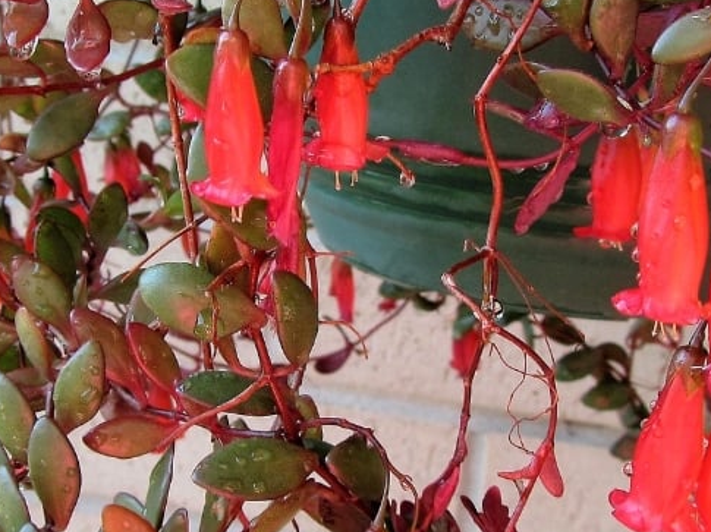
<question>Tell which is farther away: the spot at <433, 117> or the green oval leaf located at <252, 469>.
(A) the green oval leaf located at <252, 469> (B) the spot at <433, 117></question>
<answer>(B) the spot at <433, 117></answer>
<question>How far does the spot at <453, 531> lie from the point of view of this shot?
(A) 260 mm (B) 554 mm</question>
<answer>(A) 260 mm</answer>
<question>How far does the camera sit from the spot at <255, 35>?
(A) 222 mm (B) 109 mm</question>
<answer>(A) 222 mm</answer>
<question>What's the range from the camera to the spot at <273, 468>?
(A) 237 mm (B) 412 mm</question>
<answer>(A) 237 mm</answer>
